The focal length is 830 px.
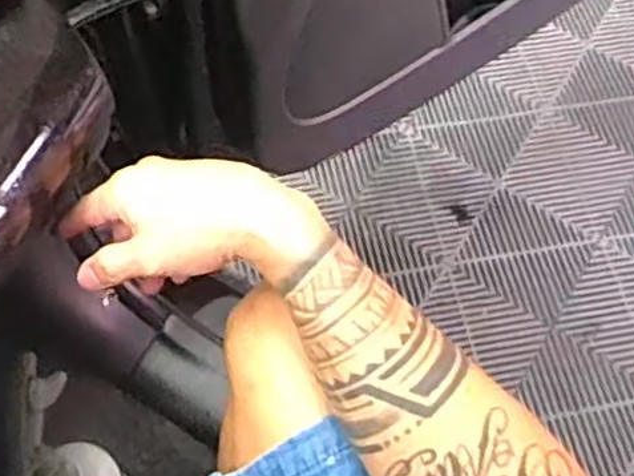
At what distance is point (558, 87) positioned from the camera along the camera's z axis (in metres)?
1.771

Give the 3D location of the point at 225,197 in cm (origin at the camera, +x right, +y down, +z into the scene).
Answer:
(-4.8, -2.1, 42.0)

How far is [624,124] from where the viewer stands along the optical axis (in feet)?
5.672

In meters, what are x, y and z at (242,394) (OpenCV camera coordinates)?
(-0.042, 0.084, 0.463)

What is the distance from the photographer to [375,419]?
402 millimetres

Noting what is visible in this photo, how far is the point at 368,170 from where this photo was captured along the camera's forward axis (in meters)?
1.624

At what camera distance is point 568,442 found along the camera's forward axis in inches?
57.50

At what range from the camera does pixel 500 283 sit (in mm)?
1559

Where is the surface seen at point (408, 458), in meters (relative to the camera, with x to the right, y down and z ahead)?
(0.041, 0.100, 0.399)

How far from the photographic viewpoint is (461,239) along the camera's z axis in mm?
1589

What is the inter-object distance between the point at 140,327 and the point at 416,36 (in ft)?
1.458

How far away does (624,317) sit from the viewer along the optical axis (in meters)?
1.543

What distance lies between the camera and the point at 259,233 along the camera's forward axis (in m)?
0.410
